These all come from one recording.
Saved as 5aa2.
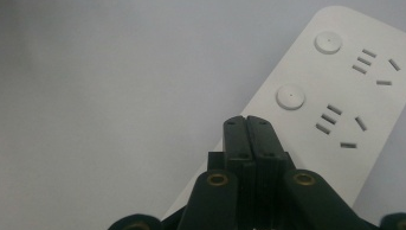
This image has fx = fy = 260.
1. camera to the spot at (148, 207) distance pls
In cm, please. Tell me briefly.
That's 15 centimeters.
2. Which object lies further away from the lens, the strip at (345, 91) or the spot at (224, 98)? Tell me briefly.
My answer is the spot at (224, 98).
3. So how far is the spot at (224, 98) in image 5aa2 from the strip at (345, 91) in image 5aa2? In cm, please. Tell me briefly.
It's about 7 centimeters.
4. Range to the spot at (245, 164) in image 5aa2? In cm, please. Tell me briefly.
About 7 centimeters from the camera.
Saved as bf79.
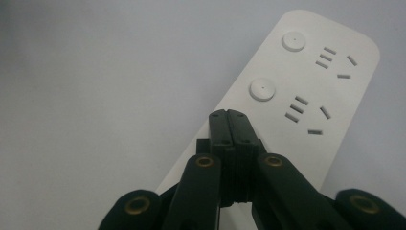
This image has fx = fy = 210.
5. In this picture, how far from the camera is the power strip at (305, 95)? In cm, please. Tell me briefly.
Estimated at 12 centimeters.
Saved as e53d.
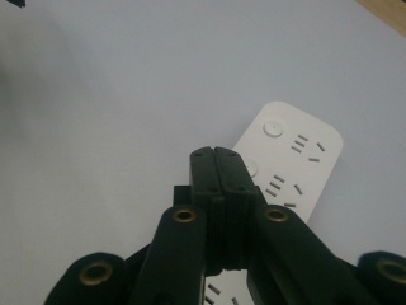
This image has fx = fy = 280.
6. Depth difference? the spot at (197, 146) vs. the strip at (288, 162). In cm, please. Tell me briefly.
4 centimeters more distance.
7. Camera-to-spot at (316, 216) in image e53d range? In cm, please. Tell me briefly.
About 22 centimeters.
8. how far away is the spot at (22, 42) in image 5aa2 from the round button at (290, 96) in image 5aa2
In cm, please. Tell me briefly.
approx 21 centimeters
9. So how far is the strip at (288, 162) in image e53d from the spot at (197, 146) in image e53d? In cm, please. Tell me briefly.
~8 centimeters
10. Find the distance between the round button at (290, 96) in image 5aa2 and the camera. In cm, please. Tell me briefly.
13 centimeters or so.
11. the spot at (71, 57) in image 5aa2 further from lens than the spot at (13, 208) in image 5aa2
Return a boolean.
true
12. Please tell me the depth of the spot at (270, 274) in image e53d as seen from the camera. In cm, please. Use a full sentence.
The spot at (270, 274) in image e53d sits about 6 centimeters away.
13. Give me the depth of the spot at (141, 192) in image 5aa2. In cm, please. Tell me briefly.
16 centimeters or so.
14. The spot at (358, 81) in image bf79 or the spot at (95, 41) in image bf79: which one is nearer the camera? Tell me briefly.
The spot at (358, 81) in image bf79 is closer.
